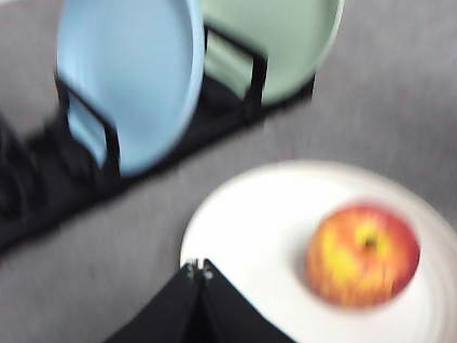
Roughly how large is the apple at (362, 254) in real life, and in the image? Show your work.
Physical span ≈ 7.1 cm
Edges: (338, 304), (386, 208)
Span in pixels = √((386 − 338)² + (304 − 208)²) = 107 px
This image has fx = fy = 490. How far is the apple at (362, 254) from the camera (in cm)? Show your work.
Depth = focal length × physical span / span in pixels = 490 × 7.1 / 107 = 32.5 cm
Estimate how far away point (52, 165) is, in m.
0.46
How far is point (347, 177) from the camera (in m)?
0.42
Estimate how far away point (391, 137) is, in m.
0.49
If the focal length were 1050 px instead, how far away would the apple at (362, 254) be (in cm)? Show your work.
Depth = focal length × physical span / span in pixels = 1050 × 7.1 / 107 = 69.7 cm
